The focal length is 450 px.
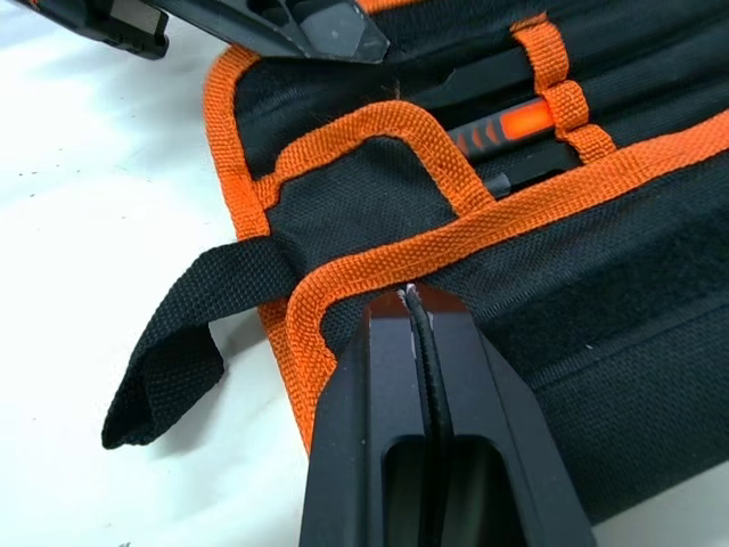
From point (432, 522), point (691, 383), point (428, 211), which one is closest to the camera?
point (432, 522)

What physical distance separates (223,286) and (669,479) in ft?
0.345

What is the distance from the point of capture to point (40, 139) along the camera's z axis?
164 mm

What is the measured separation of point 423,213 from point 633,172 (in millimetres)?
54

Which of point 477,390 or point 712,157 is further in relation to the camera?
point 712,157

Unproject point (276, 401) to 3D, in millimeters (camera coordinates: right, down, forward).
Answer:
(-22, 34, 114)

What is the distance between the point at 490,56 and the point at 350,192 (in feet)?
0.197

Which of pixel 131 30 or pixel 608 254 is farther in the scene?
pixel 131 30

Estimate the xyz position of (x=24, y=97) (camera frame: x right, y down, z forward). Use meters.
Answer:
(-0.133, -0.067, 0.174)

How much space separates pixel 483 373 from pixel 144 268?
0.110m

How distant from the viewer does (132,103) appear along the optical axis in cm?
16.7

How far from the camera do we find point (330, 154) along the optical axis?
0.123 m

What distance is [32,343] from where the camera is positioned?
0.126m

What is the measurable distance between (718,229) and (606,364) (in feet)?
0.138

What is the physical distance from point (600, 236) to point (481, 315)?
0.114ft

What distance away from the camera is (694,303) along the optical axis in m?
0.095

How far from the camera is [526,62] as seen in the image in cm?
12.7

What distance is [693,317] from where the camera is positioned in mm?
94

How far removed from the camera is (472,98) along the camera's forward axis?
0.127 m

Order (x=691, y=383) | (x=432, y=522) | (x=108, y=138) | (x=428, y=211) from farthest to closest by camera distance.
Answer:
(x=108, y=138), (x=428, y=211), (x=691, y=383), (x=432, y=522)

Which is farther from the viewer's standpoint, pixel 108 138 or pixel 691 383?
pixel 108 138

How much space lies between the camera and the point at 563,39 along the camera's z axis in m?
0.127

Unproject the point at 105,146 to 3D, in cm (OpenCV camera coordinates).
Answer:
(-9.3, -4.4, 16.0)
